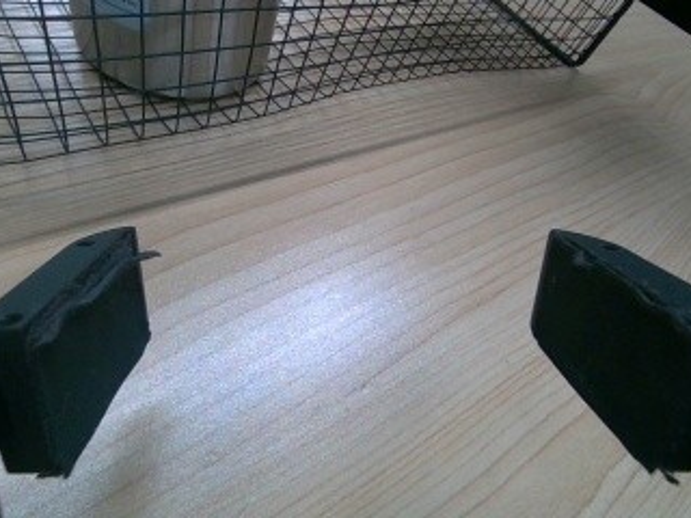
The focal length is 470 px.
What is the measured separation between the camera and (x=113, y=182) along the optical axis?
16.4 cm

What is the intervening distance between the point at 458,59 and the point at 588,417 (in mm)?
221

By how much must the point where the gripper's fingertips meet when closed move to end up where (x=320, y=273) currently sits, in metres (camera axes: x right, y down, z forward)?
(-0.006, 0.010, 0.060)

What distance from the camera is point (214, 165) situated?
0.183 m

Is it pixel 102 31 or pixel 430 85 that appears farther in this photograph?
pixel 430 85

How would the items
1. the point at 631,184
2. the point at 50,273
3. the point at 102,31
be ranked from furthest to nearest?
the point at 631,184
the point at 102,31
the point at 50,273

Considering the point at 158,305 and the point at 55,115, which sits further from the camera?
the point at 55,115

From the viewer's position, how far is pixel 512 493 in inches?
5.57

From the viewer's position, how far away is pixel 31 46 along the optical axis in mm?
190

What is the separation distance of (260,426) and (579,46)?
1.181ft

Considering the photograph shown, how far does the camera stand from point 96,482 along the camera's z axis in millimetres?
110

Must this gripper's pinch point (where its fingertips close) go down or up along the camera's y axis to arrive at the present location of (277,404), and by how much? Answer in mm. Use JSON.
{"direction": "down", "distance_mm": 47}

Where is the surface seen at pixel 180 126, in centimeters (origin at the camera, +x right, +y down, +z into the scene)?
(-6.9, -5.5, 19.1)

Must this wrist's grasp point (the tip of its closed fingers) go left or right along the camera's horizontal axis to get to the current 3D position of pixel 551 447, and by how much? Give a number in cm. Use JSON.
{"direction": "right", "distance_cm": 6.9}

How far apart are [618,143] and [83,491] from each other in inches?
12.53

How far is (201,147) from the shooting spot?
186 mm

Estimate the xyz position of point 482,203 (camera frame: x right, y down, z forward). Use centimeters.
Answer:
(6.2, -2.5, 21.8)

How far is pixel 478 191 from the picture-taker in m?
0.222

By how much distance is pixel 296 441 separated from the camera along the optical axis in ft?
0.430

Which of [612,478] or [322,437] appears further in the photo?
[612,478]

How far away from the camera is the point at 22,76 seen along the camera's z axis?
180 mm

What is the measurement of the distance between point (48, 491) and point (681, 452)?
0.418 feet

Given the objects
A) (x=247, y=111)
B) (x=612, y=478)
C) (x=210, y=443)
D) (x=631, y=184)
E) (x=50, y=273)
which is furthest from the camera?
(x=631, y=184)

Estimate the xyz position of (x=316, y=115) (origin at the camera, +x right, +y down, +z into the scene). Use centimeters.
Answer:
(-1.4, -6.8, 22.1)

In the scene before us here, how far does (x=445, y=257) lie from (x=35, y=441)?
0.155m

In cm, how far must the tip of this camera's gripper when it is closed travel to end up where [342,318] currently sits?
5.7

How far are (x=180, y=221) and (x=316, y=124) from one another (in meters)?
0.086
